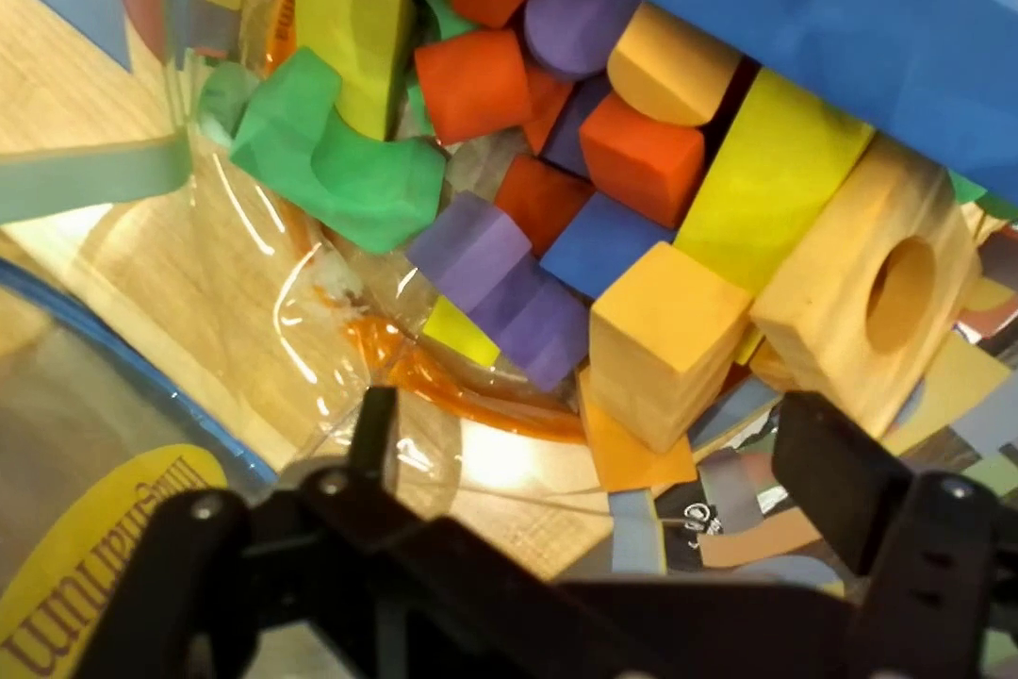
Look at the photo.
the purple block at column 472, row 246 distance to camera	250 mm
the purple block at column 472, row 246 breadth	36 mm
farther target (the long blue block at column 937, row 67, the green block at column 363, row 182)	the green block
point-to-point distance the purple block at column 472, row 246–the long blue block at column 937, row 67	142 mm
